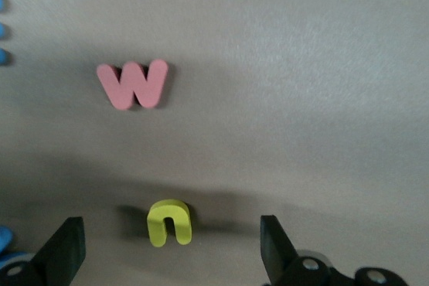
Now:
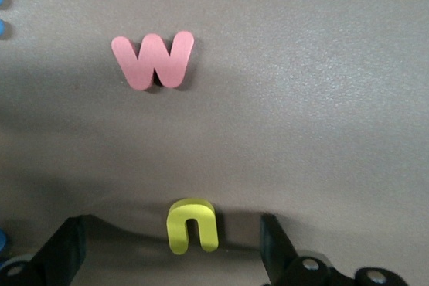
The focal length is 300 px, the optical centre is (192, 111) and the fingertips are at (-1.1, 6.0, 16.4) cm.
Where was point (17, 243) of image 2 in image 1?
[22, 238]
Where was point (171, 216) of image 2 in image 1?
[151, 214]
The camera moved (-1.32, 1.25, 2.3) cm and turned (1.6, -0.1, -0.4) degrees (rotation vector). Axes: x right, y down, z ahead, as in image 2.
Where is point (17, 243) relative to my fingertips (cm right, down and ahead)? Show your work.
In image 1: (22, 238)
Lens distortion: small
Without the rotation = (22, 238) rotated by (-1.6, 0.1, 0.4) degrees = (20, 247)
Disparity in y = 247 - 243 = 4 px, too small to triangulate
Estimated depth ≈ 14.9 cm
Right of the camera ≈ -8.8 cm
Down from the camera ≈ 6.7 cm
Offset = (right, down, depth) - fingertips = (-8.8, 6.7, 14.9) - (-1.1, 6.0, 16.4) = (-7.7, 0.7, -1.5) cm
If I closed now, would that point be between the fingertips? no
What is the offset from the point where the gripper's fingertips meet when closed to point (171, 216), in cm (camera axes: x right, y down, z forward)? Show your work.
In image 1: (151, 214)
Lens distortion: small
Without the rotation = (151, 214) rotated by (-1.6, 0.1, 0.4) degrees = (150, 223)
Disparity in x = 150 - 171 = -21 px
Pixels from centre = 150 - 192 = -42 px
Depth = (focal length · move right - pixels from centre · move ahead) / disparity = (300 · (-1.32) - (-42) · 2.3) / (-21) = (-396 - (-96.6)) / (-21) = -299.4 / (-21) = 14.3 cm
Right of the camera = (x - centre x) · depth / focal length = (171 - 192) · 14.3 / 300 = -1.0 cm
Down from the camera = (y - centre y) · depth / focal length = (216 - 111) · 14.3 / 300 = 5.0 cm
Offset = (right, down, depth) - fingertips = (-1.0, 5.0, 14.3) - (-1.1, 6.0, 16.4) = (0.1, -1.0, -2.1) cm
If I closed now, would that point be between the fingertips? maybe
